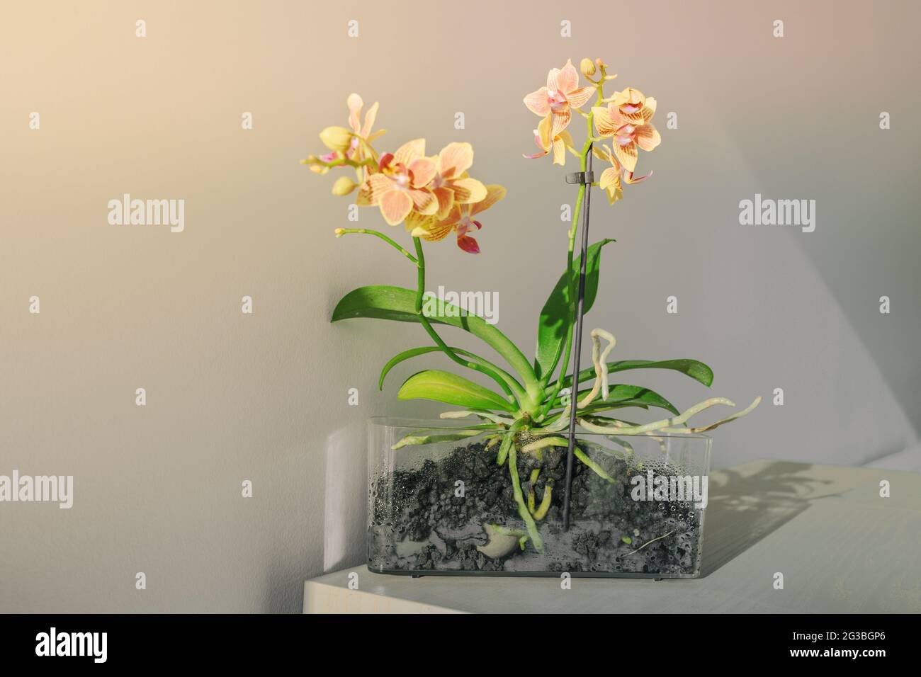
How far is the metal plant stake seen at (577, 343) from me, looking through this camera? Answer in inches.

29.6 inches.

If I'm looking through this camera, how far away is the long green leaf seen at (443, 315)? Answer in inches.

30.7 inches.

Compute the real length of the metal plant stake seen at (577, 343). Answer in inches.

9.2 inches.

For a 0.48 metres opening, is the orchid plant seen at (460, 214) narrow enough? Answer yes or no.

Yes.

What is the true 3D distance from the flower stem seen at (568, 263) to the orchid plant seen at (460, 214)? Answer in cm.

8.8 centimetres.

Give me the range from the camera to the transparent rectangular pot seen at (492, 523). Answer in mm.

744 millimetres.

